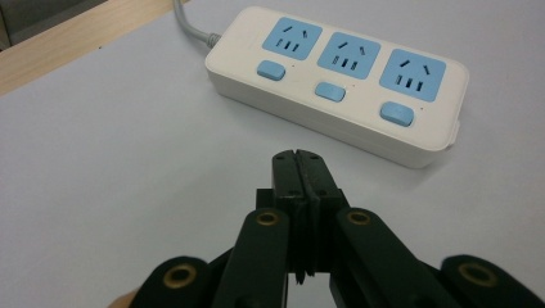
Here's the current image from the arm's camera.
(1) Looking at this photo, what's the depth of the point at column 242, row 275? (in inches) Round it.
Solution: 2 in.
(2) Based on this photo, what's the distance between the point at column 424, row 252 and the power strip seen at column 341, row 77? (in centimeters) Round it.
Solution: 12 cm.
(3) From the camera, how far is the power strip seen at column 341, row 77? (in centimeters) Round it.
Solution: 18 cm.
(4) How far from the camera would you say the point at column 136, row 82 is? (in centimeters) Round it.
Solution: 24 cm.
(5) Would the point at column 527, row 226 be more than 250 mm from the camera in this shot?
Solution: No.
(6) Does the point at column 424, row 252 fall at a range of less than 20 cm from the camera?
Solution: Yes.
